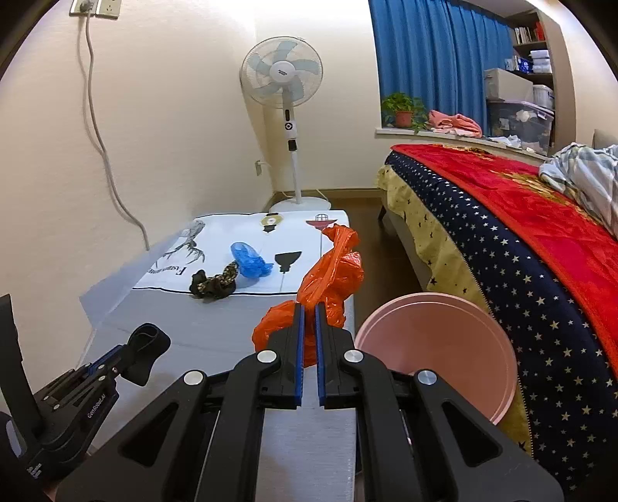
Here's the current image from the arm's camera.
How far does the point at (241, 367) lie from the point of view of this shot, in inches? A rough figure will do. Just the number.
3

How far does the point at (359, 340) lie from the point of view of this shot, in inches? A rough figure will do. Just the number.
12

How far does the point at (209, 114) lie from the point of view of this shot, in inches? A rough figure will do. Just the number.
29

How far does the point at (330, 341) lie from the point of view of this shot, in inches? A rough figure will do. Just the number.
3

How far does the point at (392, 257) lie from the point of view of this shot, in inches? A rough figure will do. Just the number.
42

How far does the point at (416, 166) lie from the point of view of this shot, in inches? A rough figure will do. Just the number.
27

